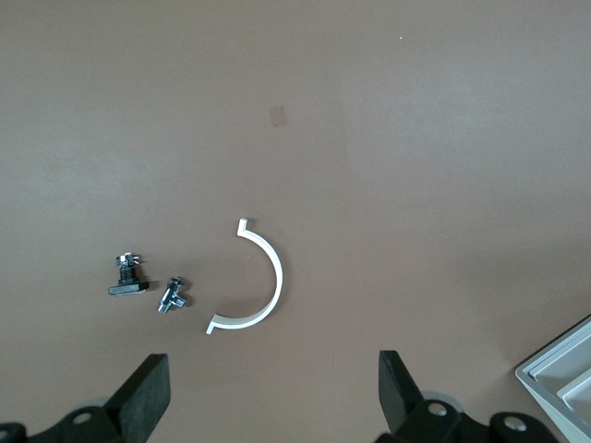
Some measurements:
Input: The white C-shaped clip at (x=220, y=322) — how far ahead of the fingertips along the approach axis?
Output: About 40.2 cm
Input: Where is the white C-shaped clip at (x=220, y=322) left-right relative to the gripper fingers, and how far?
Output: 11.6 cm left
